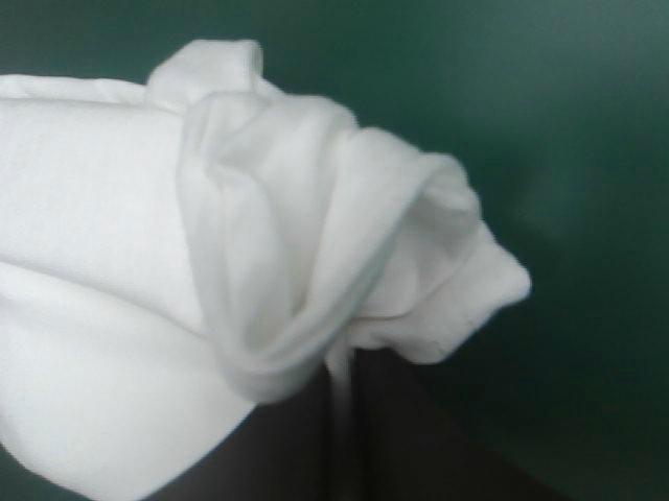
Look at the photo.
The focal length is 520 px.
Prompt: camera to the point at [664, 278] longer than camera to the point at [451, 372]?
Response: Nope

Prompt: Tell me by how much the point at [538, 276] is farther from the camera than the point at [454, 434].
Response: 1.3 inches

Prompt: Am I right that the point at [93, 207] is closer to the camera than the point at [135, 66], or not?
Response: Yep

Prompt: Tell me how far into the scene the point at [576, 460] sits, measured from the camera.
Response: 4.3 inches

